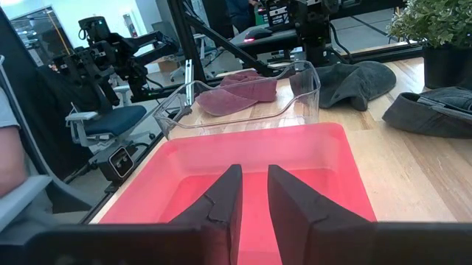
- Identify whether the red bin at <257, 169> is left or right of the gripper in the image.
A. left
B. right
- B
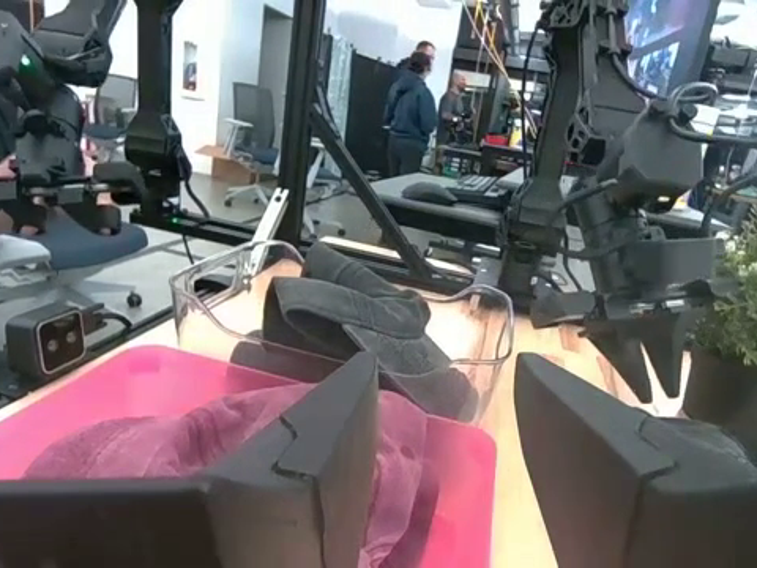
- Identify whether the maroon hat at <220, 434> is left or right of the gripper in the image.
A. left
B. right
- A
